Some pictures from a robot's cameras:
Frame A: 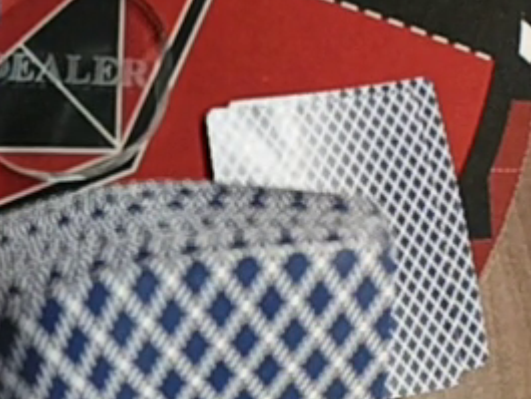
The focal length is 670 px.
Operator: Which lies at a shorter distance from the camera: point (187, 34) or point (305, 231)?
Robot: point (305, 231)
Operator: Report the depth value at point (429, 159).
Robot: 18.8 cm
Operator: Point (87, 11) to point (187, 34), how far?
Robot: 3.0 cm
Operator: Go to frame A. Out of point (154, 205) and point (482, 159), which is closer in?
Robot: point (154, 205)
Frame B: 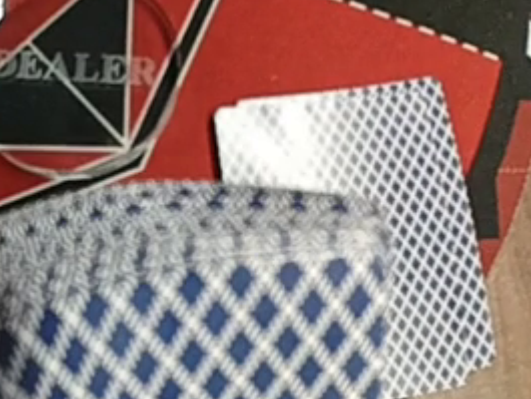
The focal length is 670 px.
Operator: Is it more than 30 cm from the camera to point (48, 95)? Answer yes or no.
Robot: no
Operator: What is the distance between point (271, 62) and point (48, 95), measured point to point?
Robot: 6.3 cm
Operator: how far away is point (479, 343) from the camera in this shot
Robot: 18.1 cm
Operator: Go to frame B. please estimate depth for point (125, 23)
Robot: 18.0 cm
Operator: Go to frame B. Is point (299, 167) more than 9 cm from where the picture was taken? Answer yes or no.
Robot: yes
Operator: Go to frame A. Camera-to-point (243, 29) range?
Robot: 19.0 cm
